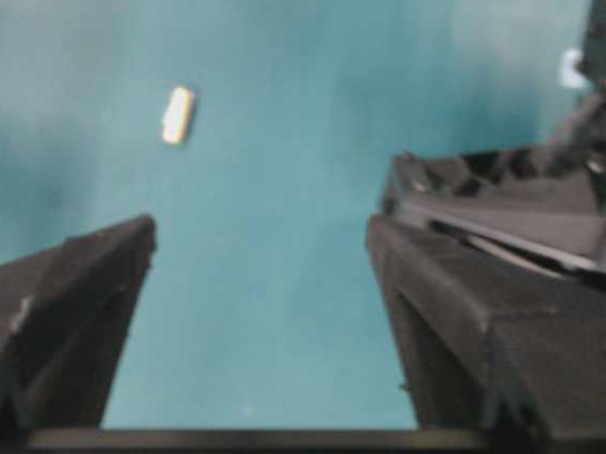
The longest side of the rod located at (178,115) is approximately 0.03 m.
